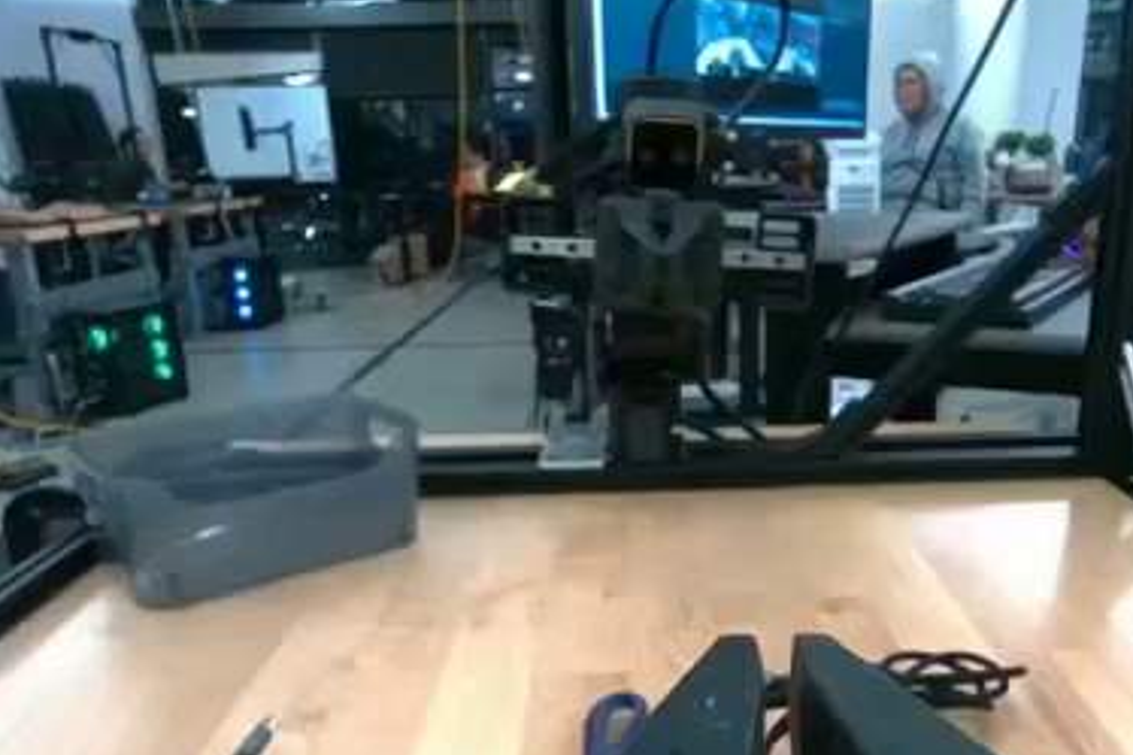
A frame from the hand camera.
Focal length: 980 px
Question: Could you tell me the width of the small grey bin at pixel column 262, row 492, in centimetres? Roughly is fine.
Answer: 18 cm.

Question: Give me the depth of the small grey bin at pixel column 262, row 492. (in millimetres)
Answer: 608 mm.

